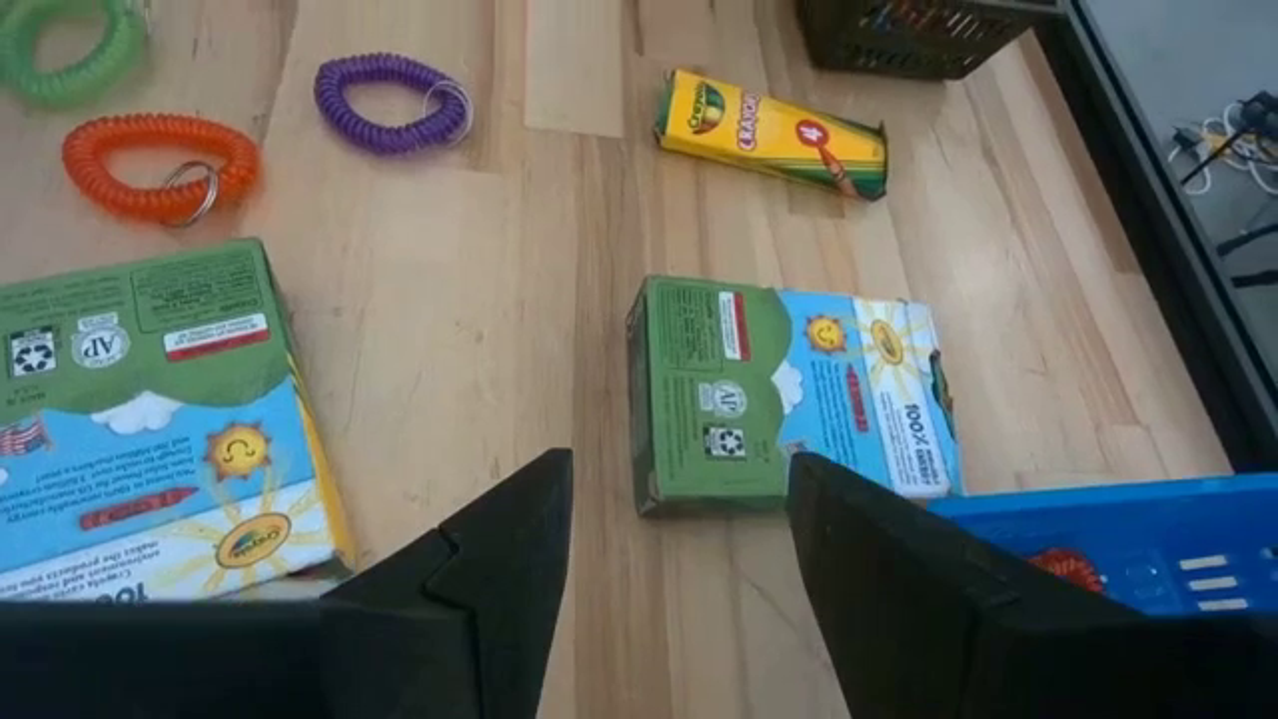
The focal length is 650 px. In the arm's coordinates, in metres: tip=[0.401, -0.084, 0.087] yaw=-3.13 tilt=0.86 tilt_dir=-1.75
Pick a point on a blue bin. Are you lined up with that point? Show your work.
Blue bin: pixel (1139, 550)
Going straight down, the gripper lands at: (600, 571)
Gap right in the image ≈ 0.189 m
Gap up in the image ≈ 0.012 m
Image right, in the arm's axes = (cos(yaw), sin(yaw)) = (cos(-3.13), sin(-3.13)) = (-1.000, -0.012)
Image up, in the arm's axes = (-sin(yaw), cos(yaw)) = (0.012, -1.000)
Move = gap right × image right + gap up × image up = 0.189 × (-1.000, -0.012) + 0.012 × (0.012, -1.000) = (-0.189, -0.014) m
New position = tip + move = (0.401, -0.084) + (-0.189, -0.014) = (0.212, -0.098) m
Distance to move = √((-0.189)² + (-0.014)²) = 0.190 m
Lined up (within 0.02 m)? 0.190 ≥ 0.02, so no
